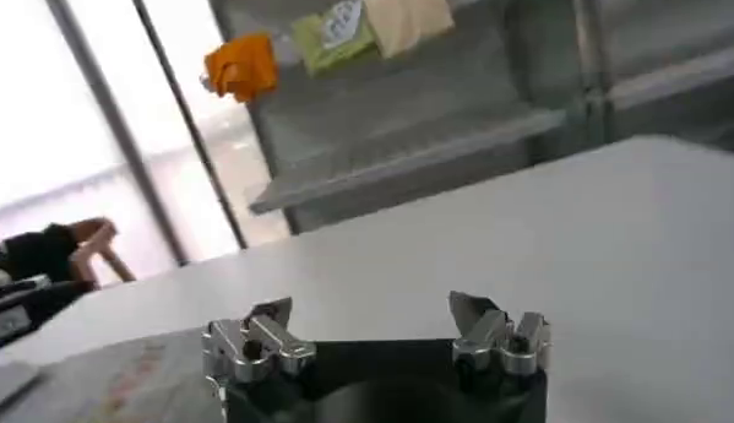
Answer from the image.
Where along the depth axis is the grey fabric at pixel 101,379, counting from the camera? 39.6 cm
What is the depth value of the point at 329,191? 115.6 cm
please estimate depth for the point at 333,50 103.0 cm
